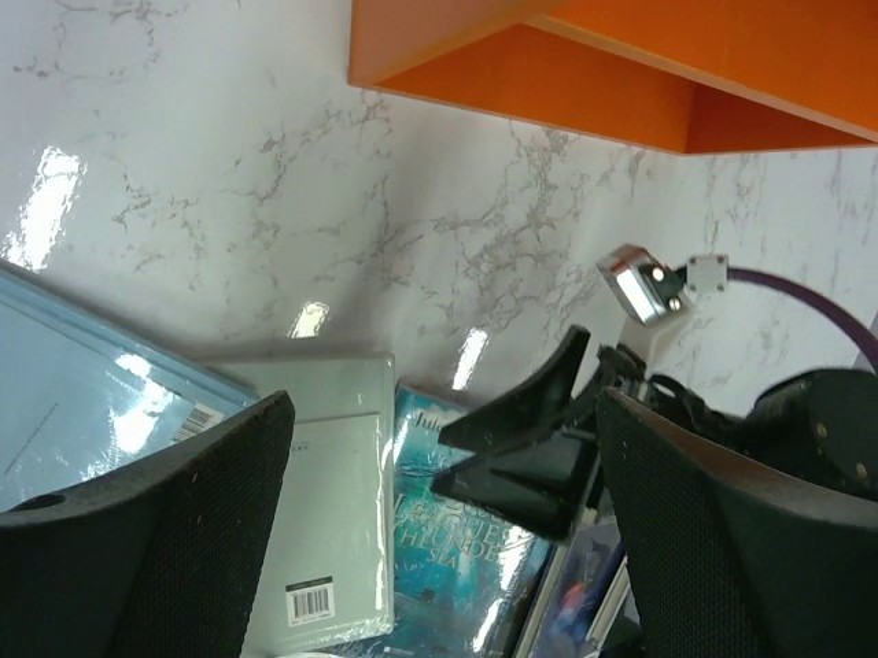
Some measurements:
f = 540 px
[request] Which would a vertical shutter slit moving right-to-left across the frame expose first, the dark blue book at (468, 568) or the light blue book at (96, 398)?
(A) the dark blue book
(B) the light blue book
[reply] (A)
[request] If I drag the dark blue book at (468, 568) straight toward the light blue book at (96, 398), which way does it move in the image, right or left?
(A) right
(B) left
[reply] (B)
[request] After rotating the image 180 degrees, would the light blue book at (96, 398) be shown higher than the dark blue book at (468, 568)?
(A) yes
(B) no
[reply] (B)
